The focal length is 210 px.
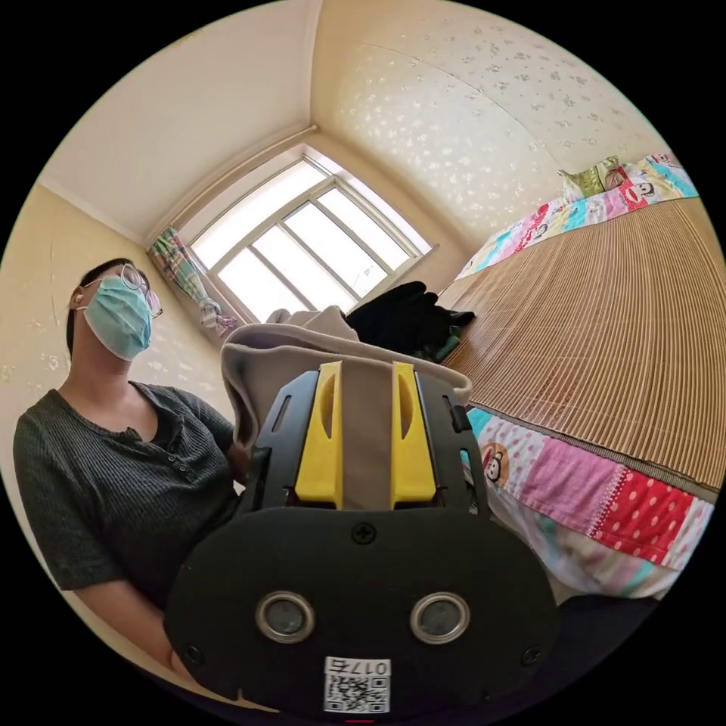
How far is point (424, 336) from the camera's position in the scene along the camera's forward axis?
32.40 inches

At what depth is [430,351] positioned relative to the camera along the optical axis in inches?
31.48

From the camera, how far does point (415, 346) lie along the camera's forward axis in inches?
32.44
